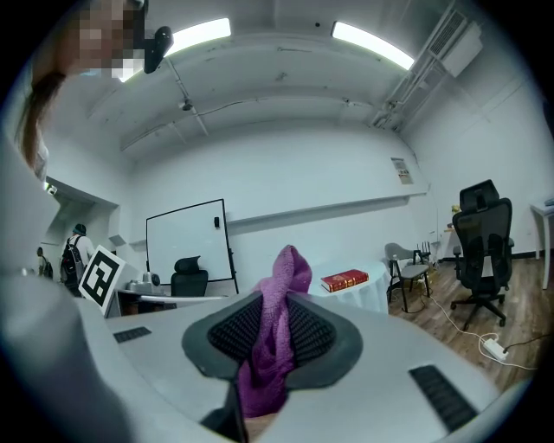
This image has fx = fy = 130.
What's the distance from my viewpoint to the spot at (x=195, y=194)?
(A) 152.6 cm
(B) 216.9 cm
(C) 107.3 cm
A
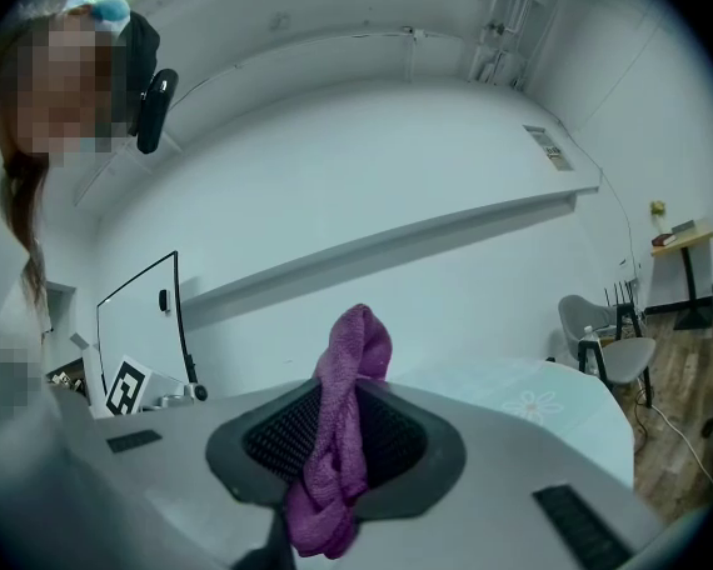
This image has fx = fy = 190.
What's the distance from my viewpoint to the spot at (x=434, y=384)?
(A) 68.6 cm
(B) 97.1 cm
A
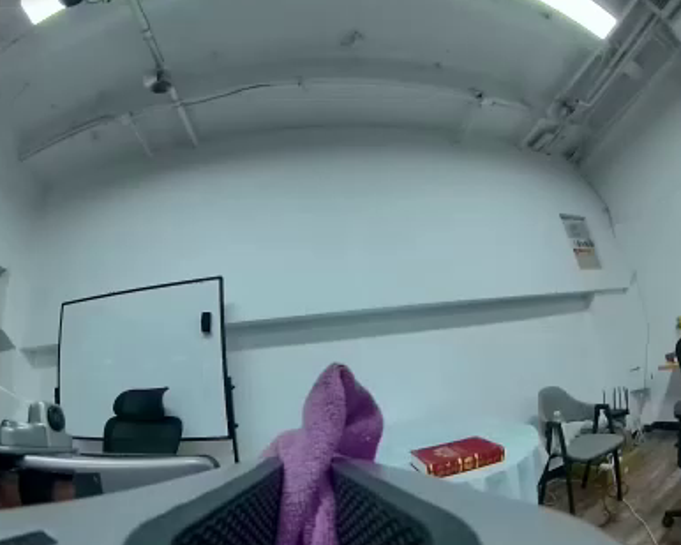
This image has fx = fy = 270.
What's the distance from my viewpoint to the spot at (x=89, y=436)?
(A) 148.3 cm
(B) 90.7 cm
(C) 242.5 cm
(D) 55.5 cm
B
